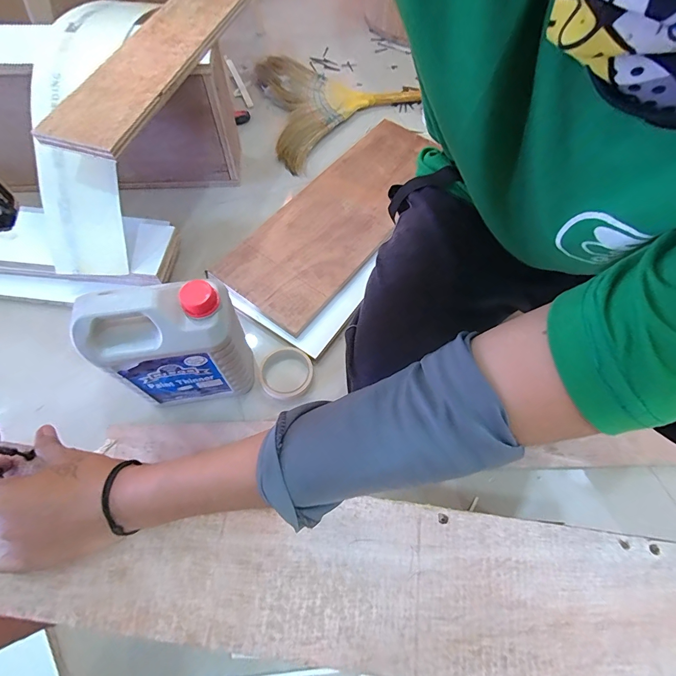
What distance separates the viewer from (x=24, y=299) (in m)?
0.670

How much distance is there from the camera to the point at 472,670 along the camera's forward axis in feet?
0.856

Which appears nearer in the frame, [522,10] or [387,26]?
[522,10]

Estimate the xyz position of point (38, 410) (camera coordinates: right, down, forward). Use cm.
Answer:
(-49.7, 12.1, 59.5)

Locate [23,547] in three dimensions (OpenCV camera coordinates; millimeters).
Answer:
(-223, 149, 255)

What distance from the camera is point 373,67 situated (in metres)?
1.088

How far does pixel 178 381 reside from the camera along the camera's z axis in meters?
0.516

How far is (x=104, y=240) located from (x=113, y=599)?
576 mm

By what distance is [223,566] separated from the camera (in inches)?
11.28

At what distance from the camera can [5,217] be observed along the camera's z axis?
28.7 centimetres

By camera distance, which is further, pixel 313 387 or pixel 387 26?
pixel 387 26

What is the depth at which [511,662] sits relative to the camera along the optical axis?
0.864 feet

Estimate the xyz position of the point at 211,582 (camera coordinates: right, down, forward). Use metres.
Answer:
(-0.099, 0.192, 0.281)

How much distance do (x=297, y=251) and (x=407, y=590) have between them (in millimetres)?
591

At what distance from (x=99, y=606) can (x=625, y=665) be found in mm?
397

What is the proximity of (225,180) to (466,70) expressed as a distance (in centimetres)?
74.9

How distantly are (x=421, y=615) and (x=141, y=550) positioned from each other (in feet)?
0.747

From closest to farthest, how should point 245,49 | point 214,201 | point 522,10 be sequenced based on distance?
point 522,10, point 214,201, point 245,49

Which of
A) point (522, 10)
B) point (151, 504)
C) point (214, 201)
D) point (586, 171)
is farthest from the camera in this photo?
point (214, 201)

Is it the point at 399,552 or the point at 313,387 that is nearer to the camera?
the point at 399,552

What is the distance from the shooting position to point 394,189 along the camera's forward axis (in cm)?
49.6

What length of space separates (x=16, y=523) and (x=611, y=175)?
0.433m

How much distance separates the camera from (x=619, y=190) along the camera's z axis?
19.2 cm
